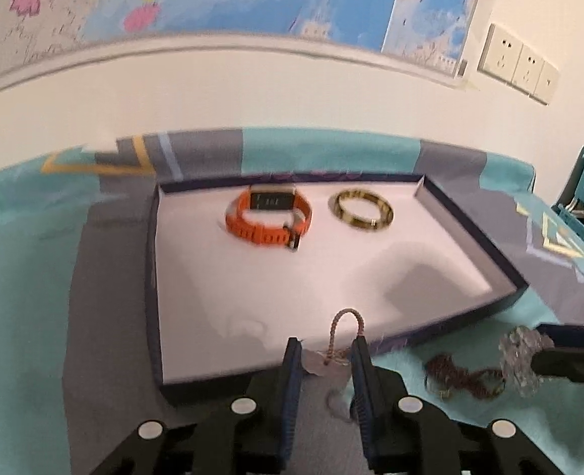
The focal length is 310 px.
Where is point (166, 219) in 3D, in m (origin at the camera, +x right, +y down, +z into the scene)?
(-0.113, -0.018, 0.264)

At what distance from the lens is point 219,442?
0.197 ft

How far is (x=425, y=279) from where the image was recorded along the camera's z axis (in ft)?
0.826

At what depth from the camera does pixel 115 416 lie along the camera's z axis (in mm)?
133

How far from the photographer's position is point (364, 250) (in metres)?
0.269

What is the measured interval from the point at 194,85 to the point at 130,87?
0.071 m

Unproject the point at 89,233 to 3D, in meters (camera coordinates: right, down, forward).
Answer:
(-0.184, -0.008, 0.238)

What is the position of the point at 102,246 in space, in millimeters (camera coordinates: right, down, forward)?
(-162, 4, 230)

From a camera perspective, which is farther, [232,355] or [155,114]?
[155,114]

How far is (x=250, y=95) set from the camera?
0.325 m

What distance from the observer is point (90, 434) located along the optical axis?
0.395 ft

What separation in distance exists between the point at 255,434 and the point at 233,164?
317 mm

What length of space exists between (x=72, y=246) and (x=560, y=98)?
86.3 centimetres

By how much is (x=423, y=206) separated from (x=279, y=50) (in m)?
0.248

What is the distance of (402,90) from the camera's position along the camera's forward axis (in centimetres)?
37.1

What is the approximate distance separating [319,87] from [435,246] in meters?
0.227

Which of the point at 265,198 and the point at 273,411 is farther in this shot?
the point at 265,198

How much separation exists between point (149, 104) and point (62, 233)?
160mm

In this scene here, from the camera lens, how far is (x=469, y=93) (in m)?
0.396

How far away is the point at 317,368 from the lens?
0.127 metres

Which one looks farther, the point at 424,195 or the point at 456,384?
the point at 424,195

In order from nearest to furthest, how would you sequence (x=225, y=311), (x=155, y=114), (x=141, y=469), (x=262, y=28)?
1. (x=141, y=469)
2. (x=225, y=311)
3. (x=262, y=28)
4. (x=155, y=114)

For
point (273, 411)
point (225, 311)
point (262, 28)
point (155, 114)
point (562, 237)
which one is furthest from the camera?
point (562, 237)
